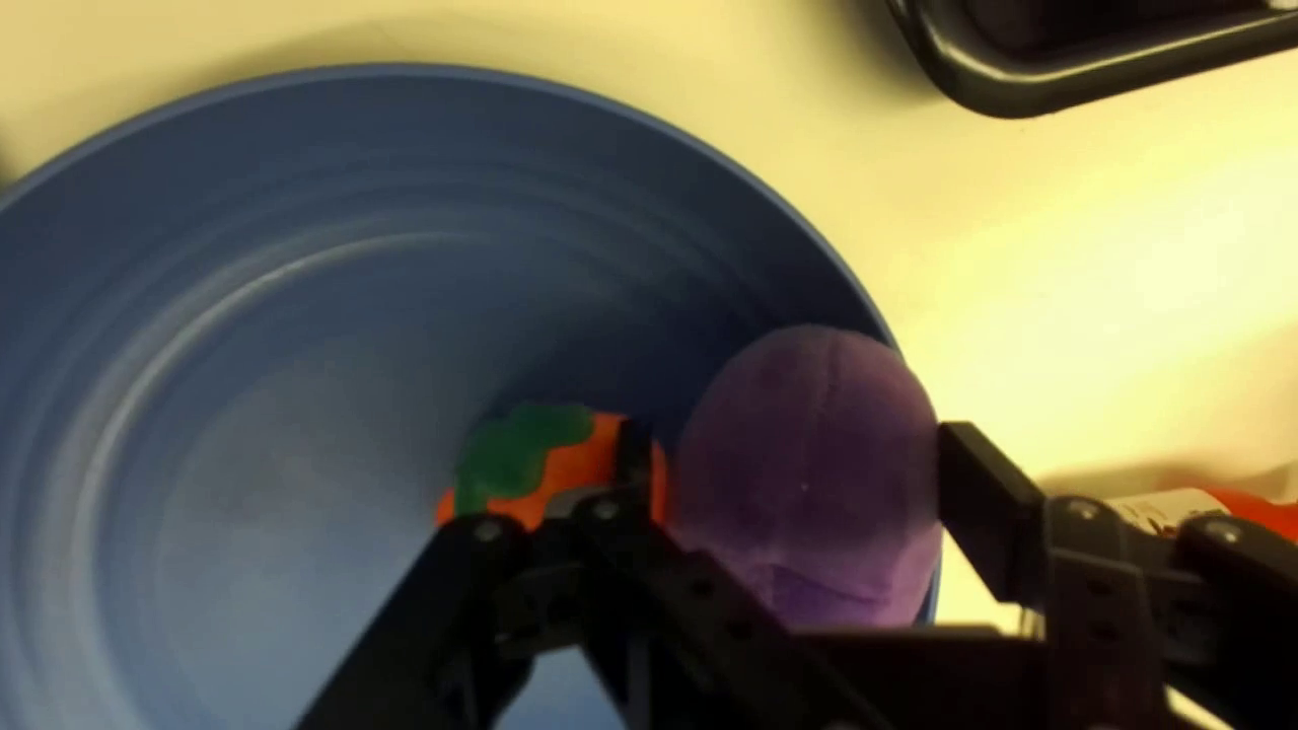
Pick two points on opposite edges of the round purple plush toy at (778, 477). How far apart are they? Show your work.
Physical size: about 5.8 cm
Opposite edges: (668, 477), (936, 477)
Size in pixels = 936 - 668 = 268 px
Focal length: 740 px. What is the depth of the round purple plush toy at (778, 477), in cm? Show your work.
Distance from the camera = focal length * physical size / size in pixels = 740 * 5.8 / 268 = 16.0 cm
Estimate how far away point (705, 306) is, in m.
0.199
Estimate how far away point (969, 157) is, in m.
0.210
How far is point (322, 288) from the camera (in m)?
0.178
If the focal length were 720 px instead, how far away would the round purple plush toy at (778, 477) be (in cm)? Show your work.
Distance from the camera = focal length * physical size / size in pixels = 720 * 5.8 / 268 = 15.6 cm
